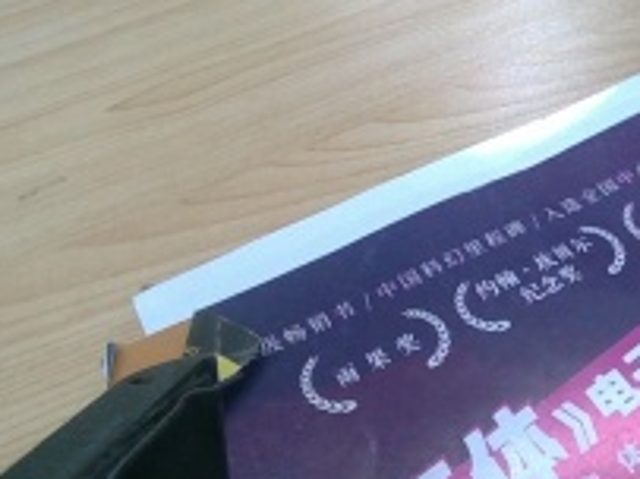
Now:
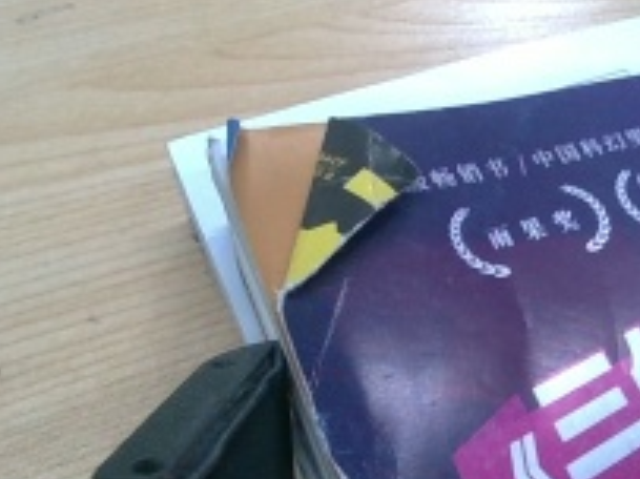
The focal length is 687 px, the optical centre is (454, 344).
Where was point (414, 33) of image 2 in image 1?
[353, 158]
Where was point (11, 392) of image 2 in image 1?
out of view
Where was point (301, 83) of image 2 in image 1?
[255, 217]
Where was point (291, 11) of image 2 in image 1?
[246, 155]
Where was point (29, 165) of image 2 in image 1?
[29, 320]
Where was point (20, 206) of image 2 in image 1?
[21, 357]
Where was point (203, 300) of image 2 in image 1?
hidden
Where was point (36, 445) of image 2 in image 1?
out of view
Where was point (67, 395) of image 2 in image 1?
out of view
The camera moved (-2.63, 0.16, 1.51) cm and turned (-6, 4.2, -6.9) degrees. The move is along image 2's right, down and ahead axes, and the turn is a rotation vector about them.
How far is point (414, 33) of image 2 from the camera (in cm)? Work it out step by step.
Match in image 1: (353, 158)
Lens distortion: small
With the camera's turn undone = (353, 158) rotated by (6, -4.2, 6.9) degrees = (325, 61)
Disparity in x = 325 − 414 = -89 px
Pixels from centre = 325 − 454 = -129 px
Depth = (focal length × move right − pixels from centre × move ahead) ÷ disparity = (687 × (-2.63) − (-129) × 1.51) ÷ (-89) = (-1806.81 − (-194.79)) ÷ (-89) = -1612.02 ÷ (-89) = 18.1 cm
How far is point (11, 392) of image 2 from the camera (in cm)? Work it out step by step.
Match in image 1: out of view, so can't triangulate
Estimated depth ≈ 12.6 cm
